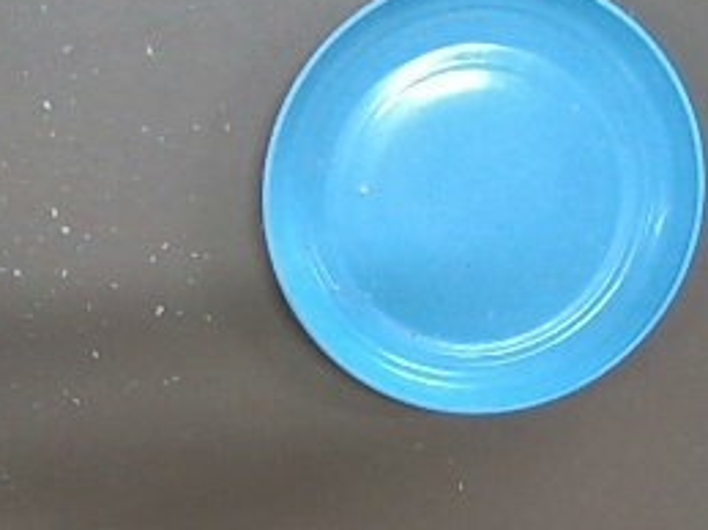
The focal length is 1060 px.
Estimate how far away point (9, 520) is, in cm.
50.9
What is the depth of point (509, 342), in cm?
49.9
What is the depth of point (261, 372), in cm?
50.4
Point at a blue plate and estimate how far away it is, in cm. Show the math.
Location: (482, 189)
Edge pixels: (263, 189), (703, 189)
Size in the image = 703 - 263 = 440 px
Real size ≈ 19.8 cm
Distance = focal length * real size / size in the image = 1060 * 19.8 / 440 = 47.7 cm
